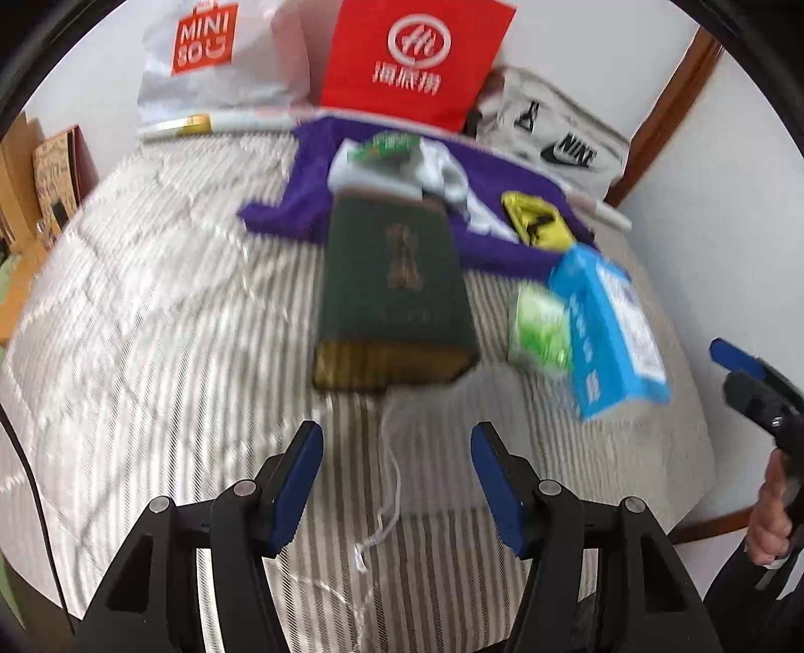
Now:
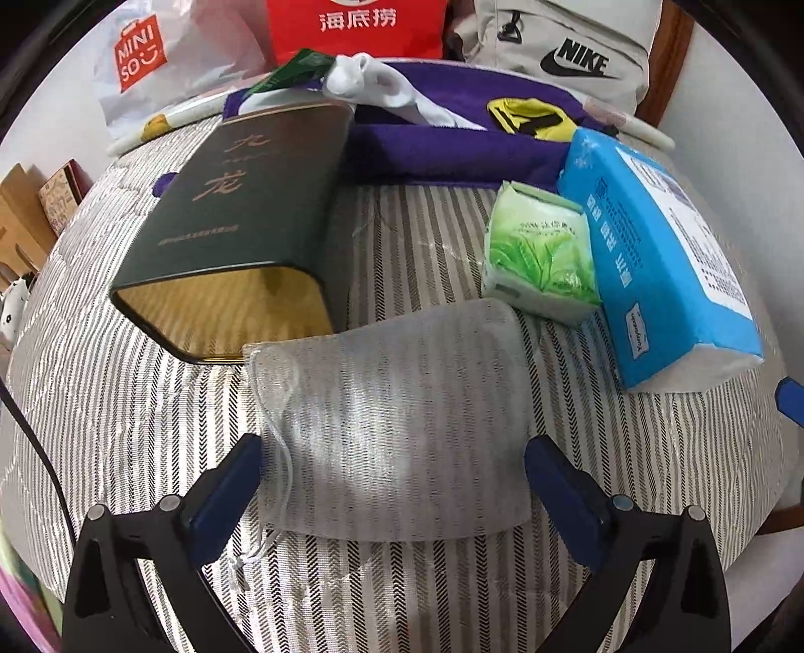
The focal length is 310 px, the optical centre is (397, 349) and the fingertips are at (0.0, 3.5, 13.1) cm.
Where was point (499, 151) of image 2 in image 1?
[522, 260]
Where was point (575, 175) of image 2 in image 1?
[564, 279]
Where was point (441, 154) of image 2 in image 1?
[486, 254]
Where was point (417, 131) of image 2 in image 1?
[475, 236]
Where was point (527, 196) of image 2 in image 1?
[537, 298]
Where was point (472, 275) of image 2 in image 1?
[499, 342]
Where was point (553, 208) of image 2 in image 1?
[551, 306]
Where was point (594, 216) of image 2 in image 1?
[573, 310]
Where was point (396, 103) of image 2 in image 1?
[453, 197]
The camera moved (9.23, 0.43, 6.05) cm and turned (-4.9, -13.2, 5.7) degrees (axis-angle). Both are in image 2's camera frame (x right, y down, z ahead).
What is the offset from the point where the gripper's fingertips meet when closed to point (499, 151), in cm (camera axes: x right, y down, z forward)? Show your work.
Match in image 1: (522, 260)
Lens distortion: large, but it mostly cancels out here
Corrected for the turn = (522, 260) rotated by (4.9, 13.2, -5.7) degrees = (608, 198)
Parallax in x = 608 - 499 = 109 px
Pixels from centre = 608 - 397 = 211 px
Depth = (focal length * move right - pixels from centre * move ahead) / parallax = (310 * 9.23 - 211 * 6.05) / 109 = (2861.3 - 1276.55) / 109 = 1584.75 / 109 = 14.5 cm
Right of the camera ~ 5.9 cm
Down from the camera ~ -11.4 cm
From the fingertips = (right, down, depth) - fingertips = (5.9, -11.4, 14.5) - (0.0, 3.5, 13.1) = (5.9, -14.9, 1.4) cm
Between the fingers? no
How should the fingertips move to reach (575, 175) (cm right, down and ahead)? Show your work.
Match in image 1: (564, 279)
Lens distortion: too large to triangulate
Estimated depth ~ 14.8 cm
Right of the camera ~ 11.2 cm
Down from the camera ~ -10.9 cm
From the fingertips = (right, down, depth) - fingertips = (11.2, -10.9, 14.8) - (0.0, 3.5, 13.1) = (11.2, -14.4, 1.7) cm
Between the fingers? no
